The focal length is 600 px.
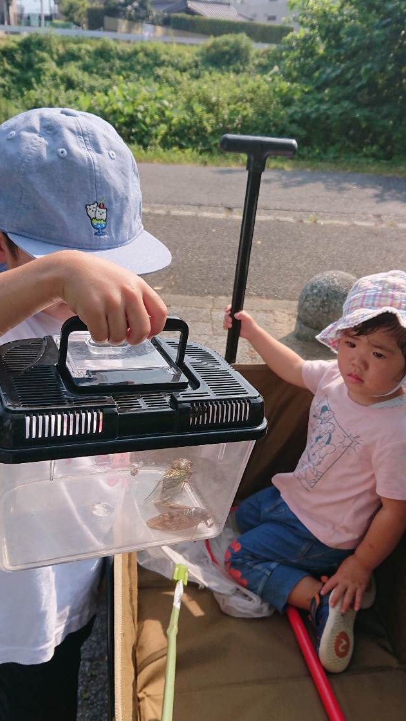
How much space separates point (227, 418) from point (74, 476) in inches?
12.0

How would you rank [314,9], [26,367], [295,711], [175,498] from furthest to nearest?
[314,9] → [295,711] → [175,498] → [26,367]

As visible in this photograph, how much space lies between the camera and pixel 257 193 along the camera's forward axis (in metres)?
1.83

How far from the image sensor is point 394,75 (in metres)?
10.0

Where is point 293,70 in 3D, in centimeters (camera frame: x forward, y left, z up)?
(1114, -167, 540)

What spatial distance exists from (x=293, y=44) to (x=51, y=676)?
1188cm

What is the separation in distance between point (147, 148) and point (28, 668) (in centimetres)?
1016

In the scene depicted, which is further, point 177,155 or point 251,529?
point 177,155

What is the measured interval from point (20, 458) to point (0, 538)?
0.87 feet

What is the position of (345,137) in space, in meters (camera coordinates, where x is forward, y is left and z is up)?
(10.27, -2.45, 3.83)

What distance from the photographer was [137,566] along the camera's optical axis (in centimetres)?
195

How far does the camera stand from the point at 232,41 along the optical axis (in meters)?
25.3

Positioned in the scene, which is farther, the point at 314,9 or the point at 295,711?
the point at 314,9

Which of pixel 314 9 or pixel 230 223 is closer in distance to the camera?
pixel 230 223

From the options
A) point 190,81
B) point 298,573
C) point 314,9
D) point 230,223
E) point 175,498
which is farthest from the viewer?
point 190,81

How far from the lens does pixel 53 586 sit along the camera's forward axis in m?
1.23

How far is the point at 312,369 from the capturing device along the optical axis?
80.6 inches

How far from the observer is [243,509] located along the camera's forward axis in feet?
7.03

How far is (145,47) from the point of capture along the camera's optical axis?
24.3 m

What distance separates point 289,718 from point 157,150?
9619mm

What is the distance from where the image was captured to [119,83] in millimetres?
13463

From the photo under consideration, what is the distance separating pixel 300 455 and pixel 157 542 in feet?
4.36

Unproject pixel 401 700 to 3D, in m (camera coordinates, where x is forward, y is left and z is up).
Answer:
(1.65, -0.55, -0.94)
